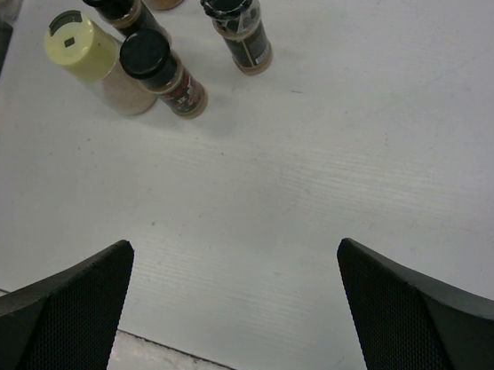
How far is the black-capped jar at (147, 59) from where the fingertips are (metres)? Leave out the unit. 0.175
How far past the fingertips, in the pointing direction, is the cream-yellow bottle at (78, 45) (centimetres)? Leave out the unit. 18.3
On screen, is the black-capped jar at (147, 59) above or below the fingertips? above
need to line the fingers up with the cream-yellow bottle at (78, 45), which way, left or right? left
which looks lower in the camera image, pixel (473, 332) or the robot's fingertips pixel (473, 332)
